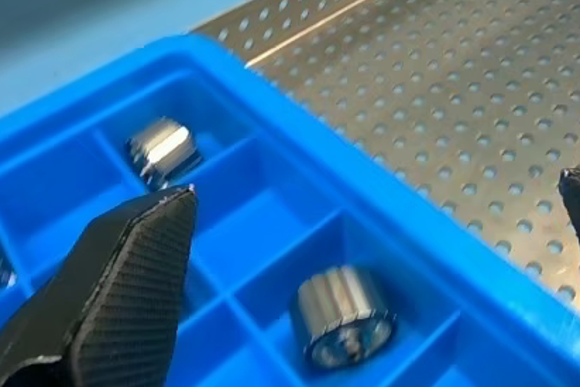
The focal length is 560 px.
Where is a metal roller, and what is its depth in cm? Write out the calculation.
Pixel: (345, 324)
Edges: (296, 339), (383, 296)
Size in the image = √((383 - 296)² + (339 - 296)²) = 97 px
Actual size ≈ 3.3 cm
Depth = focal length × actual size / size in the image = 560 × 3.3 / 97 = 19.1 cm
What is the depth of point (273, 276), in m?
0.198
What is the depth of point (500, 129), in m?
0.290
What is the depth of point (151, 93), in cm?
26.2
